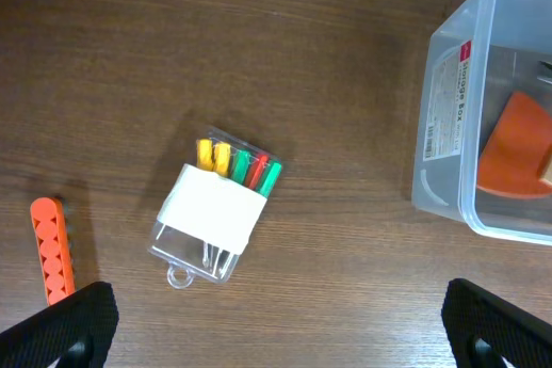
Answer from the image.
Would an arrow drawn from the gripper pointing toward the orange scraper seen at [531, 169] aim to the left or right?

Right

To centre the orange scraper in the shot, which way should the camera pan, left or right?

Right

